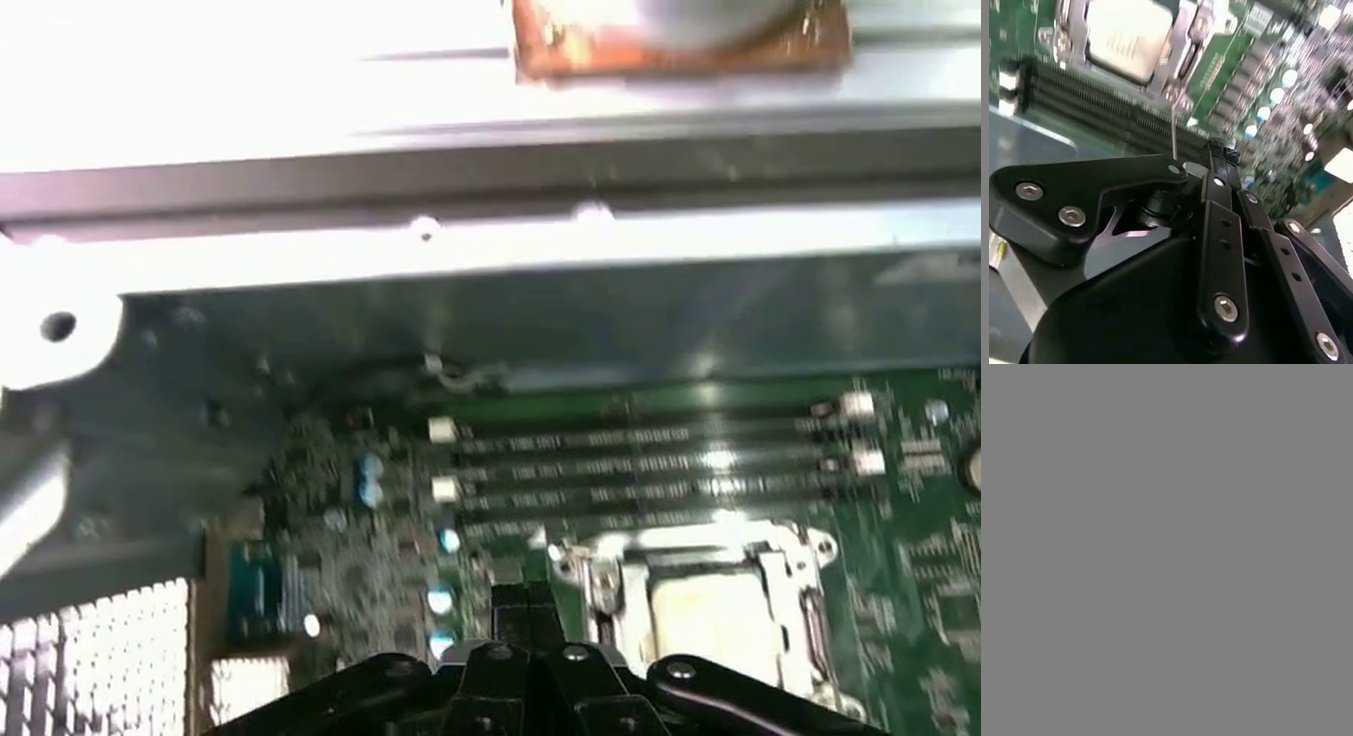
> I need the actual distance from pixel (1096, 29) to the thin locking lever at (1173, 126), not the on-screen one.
76 millimeters
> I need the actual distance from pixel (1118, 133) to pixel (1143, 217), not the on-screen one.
125 millimeters
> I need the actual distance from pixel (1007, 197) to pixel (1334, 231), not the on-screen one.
185 millimeters
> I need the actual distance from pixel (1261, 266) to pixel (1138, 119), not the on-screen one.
149 millimeters
